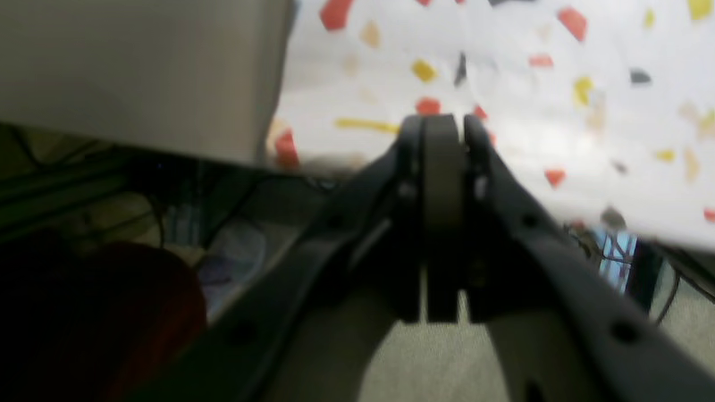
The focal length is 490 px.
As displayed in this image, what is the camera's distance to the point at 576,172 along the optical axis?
0.554ft

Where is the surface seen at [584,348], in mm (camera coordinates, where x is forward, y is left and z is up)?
(59, -29, -19)

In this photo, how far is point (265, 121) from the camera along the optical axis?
18.9cm

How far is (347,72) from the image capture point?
0.579ft

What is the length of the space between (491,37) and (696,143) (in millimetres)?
89

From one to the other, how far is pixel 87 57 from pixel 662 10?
0.705ft

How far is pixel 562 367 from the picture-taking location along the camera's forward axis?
0.065m

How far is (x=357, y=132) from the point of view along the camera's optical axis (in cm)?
17.7

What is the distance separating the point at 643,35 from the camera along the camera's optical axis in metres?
0.162

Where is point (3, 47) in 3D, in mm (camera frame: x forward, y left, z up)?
(201, 131, 58)

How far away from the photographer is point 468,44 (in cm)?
17.2

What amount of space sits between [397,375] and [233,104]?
1.063 meters

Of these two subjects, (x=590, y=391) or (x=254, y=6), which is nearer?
(x=590, y=391)

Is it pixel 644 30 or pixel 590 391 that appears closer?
pixel 590 391

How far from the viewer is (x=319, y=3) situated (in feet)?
0.557

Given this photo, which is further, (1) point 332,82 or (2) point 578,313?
(1) point 332,82

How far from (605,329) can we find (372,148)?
0.405ft

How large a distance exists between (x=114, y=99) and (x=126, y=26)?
28 millimetres

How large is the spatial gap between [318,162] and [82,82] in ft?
0.319

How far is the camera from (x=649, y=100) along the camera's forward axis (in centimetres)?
16.6

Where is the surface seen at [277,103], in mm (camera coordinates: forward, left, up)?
(179, 28, 35)
